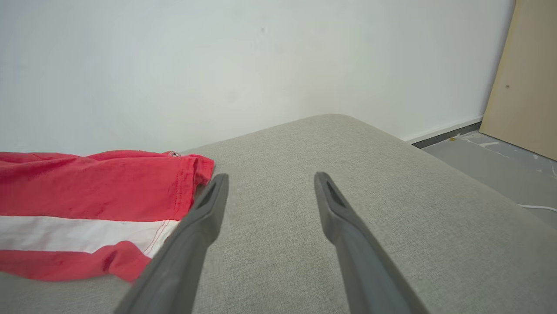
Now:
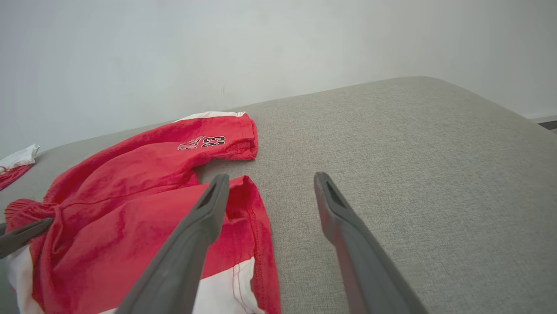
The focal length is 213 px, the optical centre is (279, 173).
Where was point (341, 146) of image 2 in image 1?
[254, 194]
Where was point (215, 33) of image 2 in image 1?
[131, 84]
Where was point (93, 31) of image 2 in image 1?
out of view
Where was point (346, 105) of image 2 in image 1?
[262, 150]
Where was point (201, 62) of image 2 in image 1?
[118, 112]
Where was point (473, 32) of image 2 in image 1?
[366, 73]
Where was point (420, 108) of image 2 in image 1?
[324, 148]
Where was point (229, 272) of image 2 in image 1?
out of view
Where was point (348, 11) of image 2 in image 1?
[261, 62]
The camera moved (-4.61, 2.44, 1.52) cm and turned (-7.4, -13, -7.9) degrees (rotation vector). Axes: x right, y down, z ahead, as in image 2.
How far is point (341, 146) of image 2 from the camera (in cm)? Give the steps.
Same point in image 1: (254, 194)
Lens distortion: small
Without the rotation = (254, 194) rotated by (7.4, 13, 7.9) degrees = (302, 166)
Shift in x = 302 - 341 = -39 px
Pixels from centre = 302 - 279 = 23 px
Depth = (focal length * move right - pixels from centre * move ahead) / shift = (213 * (-4.61) - 23 * 1.52) / (-39) = (-981.93 - 34.96) / (-39) = -1016.89 / (-39) = 26.1 cm
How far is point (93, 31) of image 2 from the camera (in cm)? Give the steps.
Same point in image 1: out of view, so can't triangulate
Depth ~ 53.2 cm
